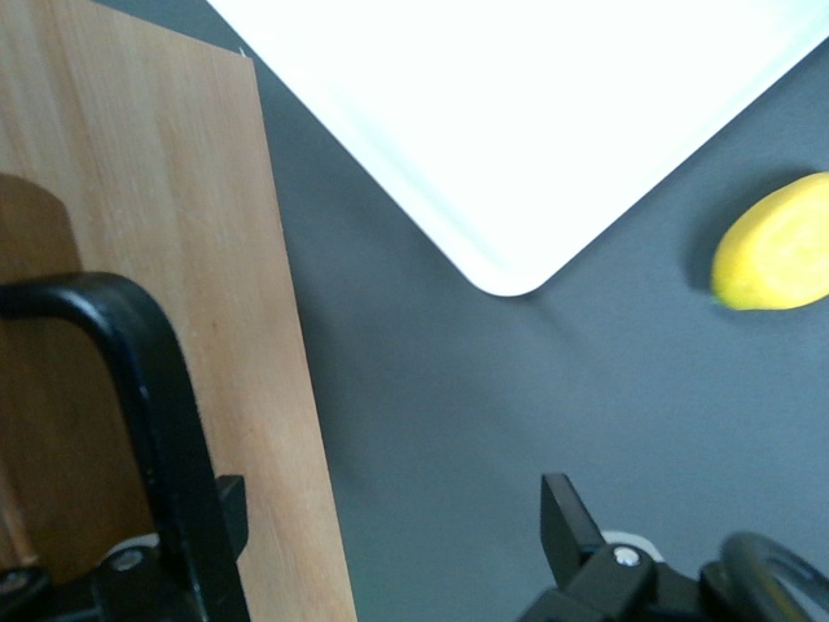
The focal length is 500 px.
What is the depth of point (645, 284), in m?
0.315
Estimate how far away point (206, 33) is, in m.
0.363
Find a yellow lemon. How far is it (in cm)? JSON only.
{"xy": [772, 253], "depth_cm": 25.4}
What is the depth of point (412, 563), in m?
0.437
